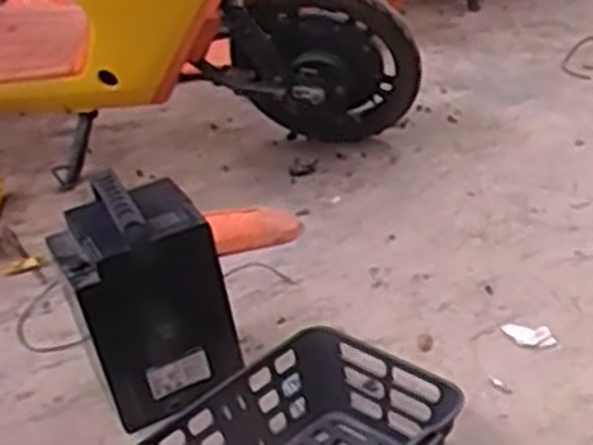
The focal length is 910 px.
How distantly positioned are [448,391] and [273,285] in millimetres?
543

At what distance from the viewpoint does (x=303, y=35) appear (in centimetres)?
188.7

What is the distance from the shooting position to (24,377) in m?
1.379

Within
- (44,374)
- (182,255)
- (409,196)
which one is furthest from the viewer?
(409,196)

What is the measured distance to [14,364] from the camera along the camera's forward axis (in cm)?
141.4

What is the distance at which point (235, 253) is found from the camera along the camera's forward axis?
1.612m

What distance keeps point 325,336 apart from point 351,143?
2.875 feet

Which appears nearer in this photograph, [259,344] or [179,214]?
[179,214]

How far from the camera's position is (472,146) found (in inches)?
79.01

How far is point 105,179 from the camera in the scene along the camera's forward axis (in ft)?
3.926

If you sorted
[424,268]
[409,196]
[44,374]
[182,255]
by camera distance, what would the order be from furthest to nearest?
[409,196] > [424,268] > [44,374] > [182,255]

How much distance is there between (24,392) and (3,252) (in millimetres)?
407

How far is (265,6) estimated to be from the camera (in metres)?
1.817

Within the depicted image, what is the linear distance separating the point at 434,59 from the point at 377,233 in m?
1.008

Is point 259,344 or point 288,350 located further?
point 259,344

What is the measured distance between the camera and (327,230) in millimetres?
1692

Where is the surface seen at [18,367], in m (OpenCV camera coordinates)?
(-0.407, 0.216, 1.402)

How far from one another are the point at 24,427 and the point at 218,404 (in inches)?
12.55

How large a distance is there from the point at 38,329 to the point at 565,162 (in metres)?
1.084

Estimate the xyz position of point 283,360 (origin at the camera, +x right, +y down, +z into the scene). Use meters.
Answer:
(-0.016, 0.182, 1.198)

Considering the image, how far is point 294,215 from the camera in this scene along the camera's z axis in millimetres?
1708

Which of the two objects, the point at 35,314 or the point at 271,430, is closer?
the point at 271,430

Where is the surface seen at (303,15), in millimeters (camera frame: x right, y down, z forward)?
(18, -409, 1841)
